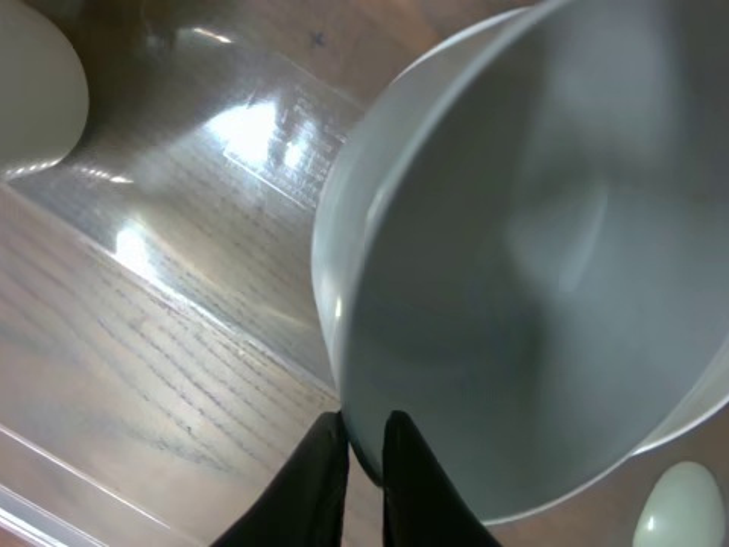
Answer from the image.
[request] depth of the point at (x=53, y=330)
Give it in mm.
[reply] 203mm
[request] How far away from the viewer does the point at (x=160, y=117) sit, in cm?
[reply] 17.8cm
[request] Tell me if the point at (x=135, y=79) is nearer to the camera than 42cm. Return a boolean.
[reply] true
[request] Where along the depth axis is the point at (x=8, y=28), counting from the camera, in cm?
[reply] 13.2cm
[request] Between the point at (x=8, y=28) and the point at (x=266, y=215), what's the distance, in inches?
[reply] 3.6in
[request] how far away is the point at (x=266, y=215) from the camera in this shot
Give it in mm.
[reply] 185mm
